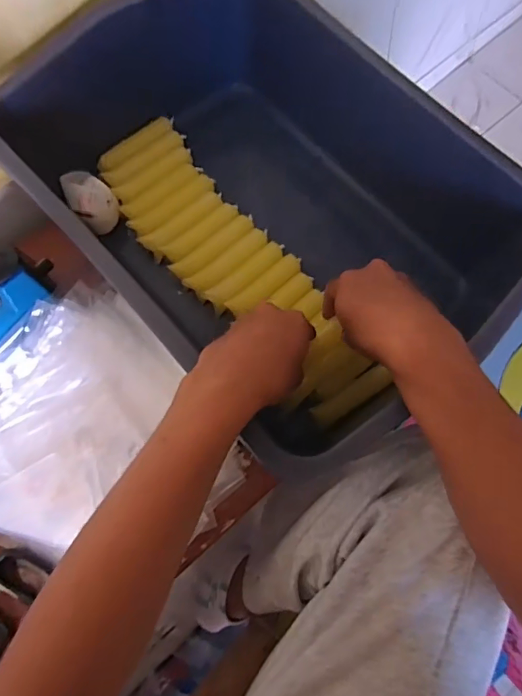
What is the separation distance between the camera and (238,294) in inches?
21.19

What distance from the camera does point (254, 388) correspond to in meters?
0.334

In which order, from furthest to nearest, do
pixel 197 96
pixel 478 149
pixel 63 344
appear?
1. pixel 197 96
2. pixel 63 344
3. pixel 478 149

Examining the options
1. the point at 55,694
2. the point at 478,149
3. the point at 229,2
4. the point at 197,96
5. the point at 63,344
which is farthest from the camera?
the point at 197,96

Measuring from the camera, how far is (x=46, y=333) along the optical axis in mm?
505

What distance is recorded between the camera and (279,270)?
1.808ft

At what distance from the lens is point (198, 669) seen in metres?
0.650

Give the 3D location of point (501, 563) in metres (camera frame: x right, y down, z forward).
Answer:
(0.175, 0.157, 0.330)

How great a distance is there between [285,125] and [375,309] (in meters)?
0.365

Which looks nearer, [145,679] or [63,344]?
[63,344]

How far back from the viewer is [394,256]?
589mm

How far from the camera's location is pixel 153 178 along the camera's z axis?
59.7cm

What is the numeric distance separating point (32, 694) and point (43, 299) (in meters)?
0.354

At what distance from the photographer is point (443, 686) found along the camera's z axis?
14.98 inches

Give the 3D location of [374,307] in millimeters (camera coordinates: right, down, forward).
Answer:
(90, -31, 372)

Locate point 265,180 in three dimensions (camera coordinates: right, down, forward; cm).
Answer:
(0.7, -20.8, 60.2)

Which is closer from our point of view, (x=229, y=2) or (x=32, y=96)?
(x=32, y=96)

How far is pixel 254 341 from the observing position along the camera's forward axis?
0.352 metres

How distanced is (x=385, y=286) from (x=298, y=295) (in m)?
0.174

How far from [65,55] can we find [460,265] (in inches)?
18.89

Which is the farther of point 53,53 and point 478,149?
point 53,53

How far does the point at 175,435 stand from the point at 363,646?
256 mm

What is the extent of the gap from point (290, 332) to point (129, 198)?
0.327 meters
